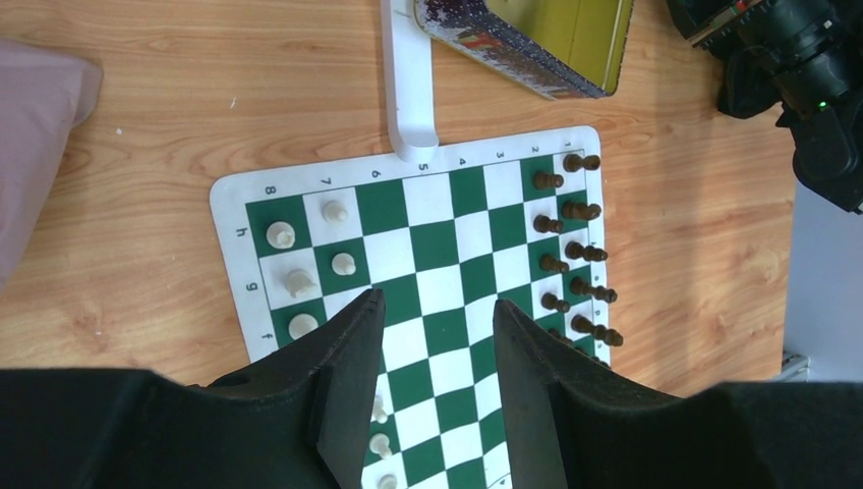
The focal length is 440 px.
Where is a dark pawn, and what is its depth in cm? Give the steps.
Pixel: (573, 162)
Endpoints: (563, 163), (599, 163)
Span in pixels = 599 − 563 = 36 px
Actual span ≈ 3.3 cm
Depth = focal length × actual span ÷ span in pixels = 440 × 3.3 ÷ 36 = 40.3 cm
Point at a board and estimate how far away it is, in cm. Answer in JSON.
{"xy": [439, 236], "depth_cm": 35.2}
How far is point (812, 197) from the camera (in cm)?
62.9
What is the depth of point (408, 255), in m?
0.343
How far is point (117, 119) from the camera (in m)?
0.249
